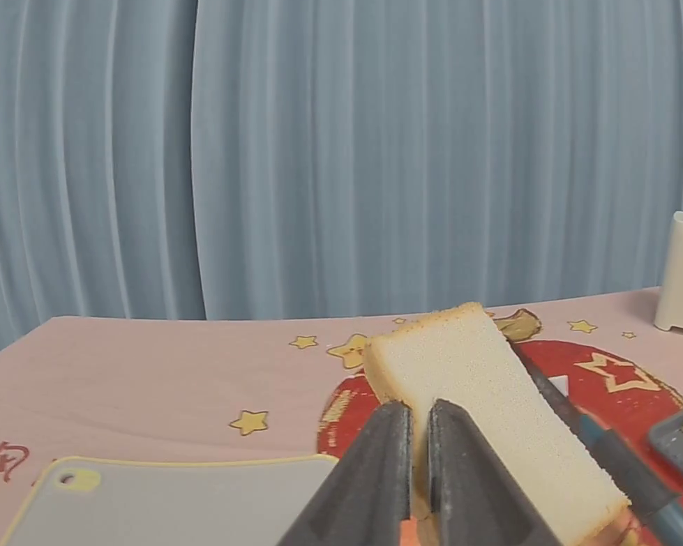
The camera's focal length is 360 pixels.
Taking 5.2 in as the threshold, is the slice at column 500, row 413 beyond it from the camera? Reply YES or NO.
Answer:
NO
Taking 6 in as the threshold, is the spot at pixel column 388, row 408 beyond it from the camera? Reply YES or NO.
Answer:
NO
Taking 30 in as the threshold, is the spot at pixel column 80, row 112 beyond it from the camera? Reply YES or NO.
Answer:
YES
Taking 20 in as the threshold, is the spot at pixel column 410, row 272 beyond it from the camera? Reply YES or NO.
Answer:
YES
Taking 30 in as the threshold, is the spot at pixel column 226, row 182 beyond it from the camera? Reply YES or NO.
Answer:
YES
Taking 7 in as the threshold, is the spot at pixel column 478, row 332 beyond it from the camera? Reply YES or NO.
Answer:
NO
